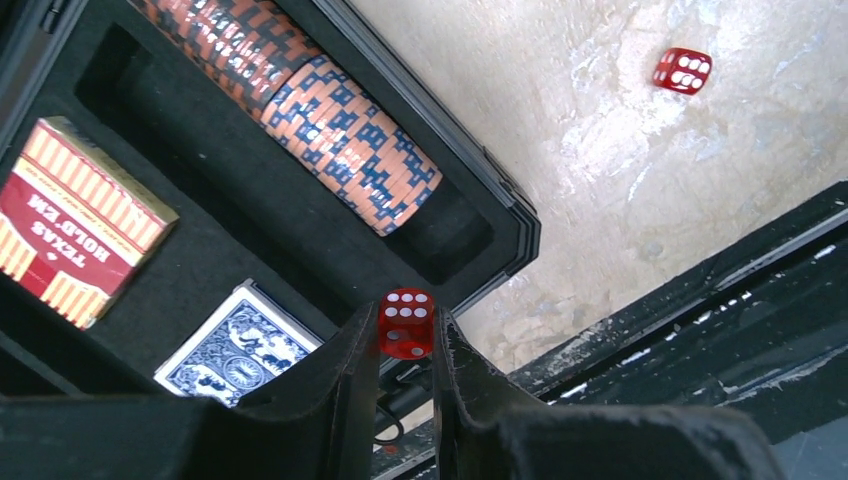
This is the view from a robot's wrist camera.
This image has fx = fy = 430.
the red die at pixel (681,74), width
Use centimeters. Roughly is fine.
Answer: 2 cm
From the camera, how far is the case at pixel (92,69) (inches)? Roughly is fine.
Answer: 7 in
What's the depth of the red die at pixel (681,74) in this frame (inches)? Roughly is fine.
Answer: 7 in
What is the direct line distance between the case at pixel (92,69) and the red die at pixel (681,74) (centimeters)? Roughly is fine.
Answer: 26 cm
